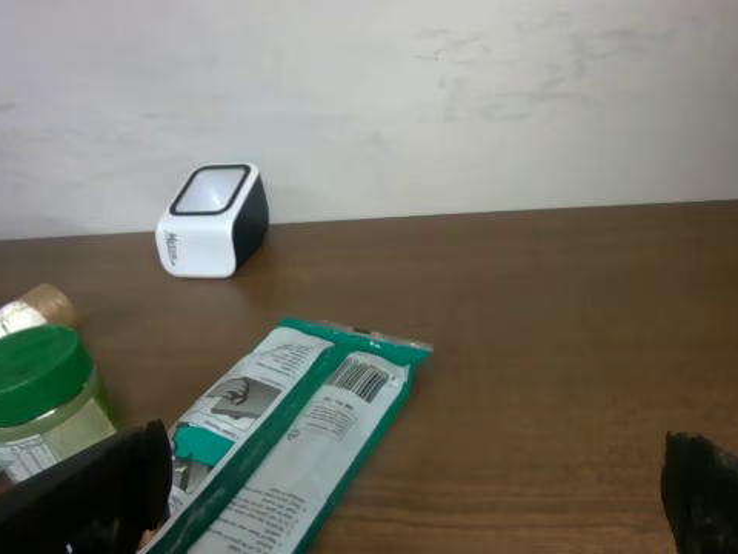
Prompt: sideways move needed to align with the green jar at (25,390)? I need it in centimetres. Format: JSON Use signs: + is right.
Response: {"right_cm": -20.6}

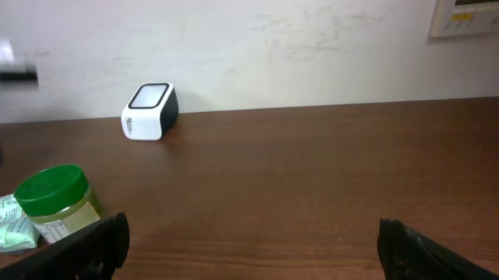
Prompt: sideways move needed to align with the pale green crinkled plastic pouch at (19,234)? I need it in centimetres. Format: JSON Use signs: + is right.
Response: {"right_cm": -25.8}

